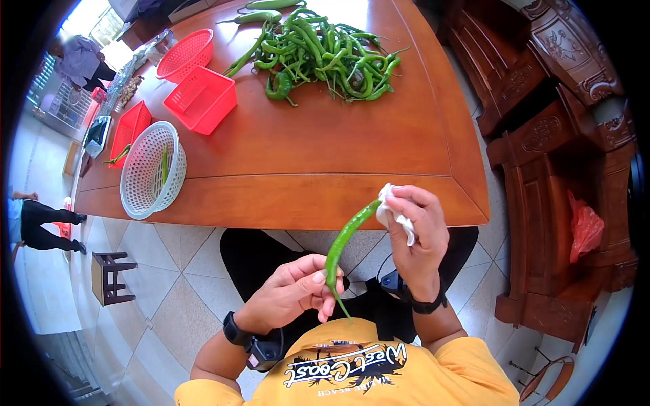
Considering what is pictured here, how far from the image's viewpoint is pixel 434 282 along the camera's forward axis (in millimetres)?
232

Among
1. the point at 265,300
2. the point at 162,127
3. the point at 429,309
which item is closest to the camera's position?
the point at 265,300

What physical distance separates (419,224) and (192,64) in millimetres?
547

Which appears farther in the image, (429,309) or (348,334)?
(348,334)

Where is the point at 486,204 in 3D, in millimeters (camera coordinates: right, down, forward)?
(294, 3, 302)

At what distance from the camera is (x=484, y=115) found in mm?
875

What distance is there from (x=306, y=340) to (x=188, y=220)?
12.59 inches

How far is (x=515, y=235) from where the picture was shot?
71.5 cm

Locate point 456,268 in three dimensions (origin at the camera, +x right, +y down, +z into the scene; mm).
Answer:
(317, 160, 425)

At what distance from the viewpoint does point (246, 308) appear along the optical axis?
0.22 meters

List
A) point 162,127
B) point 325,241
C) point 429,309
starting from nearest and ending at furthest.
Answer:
point 429,309
point 162,127
point 325,241

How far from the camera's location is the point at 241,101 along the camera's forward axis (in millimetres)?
352

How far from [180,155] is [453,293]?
1.12 meters

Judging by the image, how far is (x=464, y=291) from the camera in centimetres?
80.1

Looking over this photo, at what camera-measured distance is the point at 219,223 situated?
12.28 inches

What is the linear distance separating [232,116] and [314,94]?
0.16 m

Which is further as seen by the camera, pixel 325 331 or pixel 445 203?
pixel 325 331

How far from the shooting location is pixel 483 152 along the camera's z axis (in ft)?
3.04

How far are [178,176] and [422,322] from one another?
1.598 feet

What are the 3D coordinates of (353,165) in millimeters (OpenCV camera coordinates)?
(41, -59, 321)

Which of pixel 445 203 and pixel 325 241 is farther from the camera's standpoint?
pixel 325 241

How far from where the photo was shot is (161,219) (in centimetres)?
31.4

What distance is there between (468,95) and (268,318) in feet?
5.21
